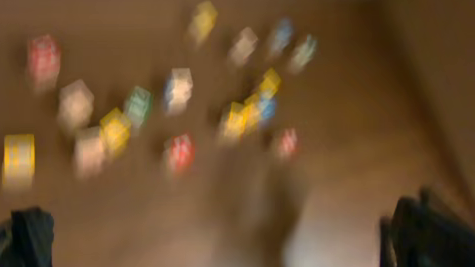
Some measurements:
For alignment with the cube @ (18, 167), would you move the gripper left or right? It's left for the cube @ (18, 167).
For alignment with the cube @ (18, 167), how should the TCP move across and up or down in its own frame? It's 23.1 cm left and 16.1 cm down in the gripper's frame.
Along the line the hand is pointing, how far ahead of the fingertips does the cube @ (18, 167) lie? 24.4 cm forward.
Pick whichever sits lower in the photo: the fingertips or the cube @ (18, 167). The fingertips are lower in the photo.
